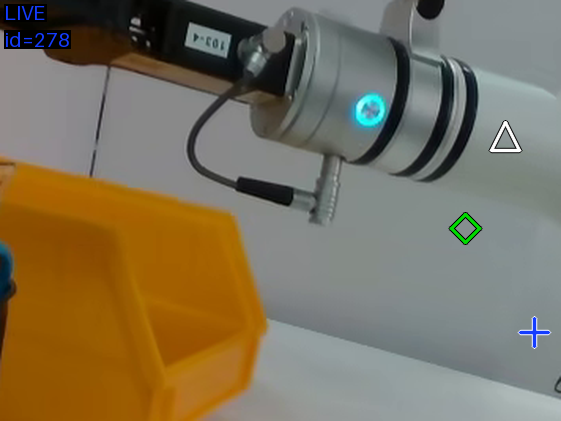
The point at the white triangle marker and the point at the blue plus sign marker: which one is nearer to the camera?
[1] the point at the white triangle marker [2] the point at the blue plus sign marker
[1]

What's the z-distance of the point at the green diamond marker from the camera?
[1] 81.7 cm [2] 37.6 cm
[1]

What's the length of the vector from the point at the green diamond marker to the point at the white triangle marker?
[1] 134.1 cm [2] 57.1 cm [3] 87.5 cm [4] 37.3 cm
[4]

